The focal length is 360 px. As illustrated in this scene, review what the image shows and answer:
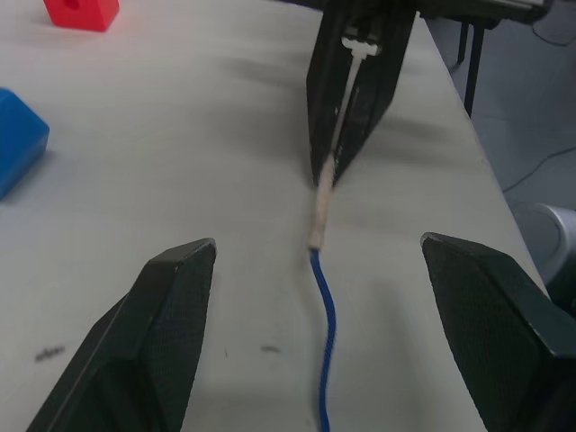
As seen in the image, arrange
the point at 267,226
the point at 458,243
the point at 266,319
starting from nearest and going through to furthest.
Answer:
the point at 458,243 < the point at 266,319 < the point at 267,226

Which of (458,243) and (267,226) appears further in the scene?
(267,226)

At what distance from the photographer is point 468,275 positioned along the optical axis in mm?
77

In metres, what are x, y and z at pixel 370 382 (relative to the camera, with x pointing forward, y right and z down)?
(0.106, 0.024, 0.050)

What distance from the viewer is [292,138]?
0.169 m

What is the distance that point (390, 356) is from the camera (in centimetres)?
11.1

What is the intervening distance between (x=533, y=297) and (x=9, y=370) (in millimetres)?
133

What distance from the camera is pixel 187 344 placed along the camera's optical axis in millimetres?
76

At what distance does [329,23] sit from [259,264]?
0.099 meters

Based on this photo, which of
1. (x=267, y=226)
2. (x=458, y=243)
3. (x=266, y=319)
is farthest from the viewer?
(x=267, y=226)

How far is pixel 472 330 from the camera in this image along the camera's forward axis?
0.074 metres

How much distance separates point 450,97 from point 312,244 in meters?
0.147

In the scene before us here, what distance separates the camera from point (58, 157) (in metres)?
0.150

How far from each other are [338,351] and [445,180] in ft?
0.327

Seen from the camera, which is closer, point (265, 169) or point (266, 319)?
point (266, 319)

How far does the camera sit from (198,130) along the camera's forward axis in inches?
6.64

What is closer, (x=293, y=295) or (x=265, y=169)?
(x=293, y=295)

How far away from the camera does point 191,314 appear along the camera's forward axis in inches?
3.15

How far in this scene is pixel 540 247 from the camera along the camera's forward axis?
0.958ft

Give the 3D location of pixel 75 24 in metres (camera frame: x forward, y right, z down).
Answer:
(0.214, -0.131, -0.117)

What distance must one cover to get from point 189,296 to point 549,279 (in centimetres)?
28.3

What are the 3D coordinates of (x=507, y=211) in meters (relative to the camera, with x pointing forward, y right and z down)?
(0.160, 0.099, -0.002)

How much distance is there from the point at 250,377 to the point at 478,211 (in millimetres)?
121
